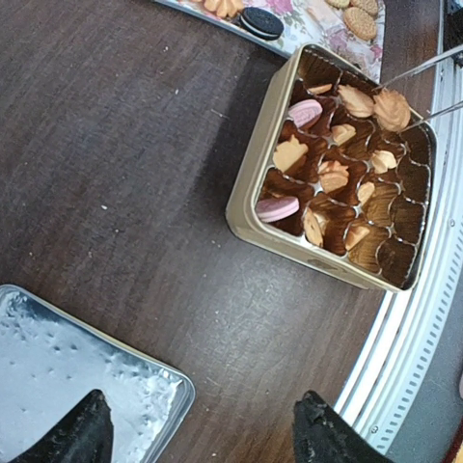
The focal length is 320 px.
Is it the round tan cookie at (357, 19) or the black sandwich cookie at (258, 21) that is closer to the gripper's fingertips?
The black sandwich cookie
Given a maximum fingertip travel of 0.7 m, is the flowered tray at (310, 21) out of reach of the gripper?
Nope
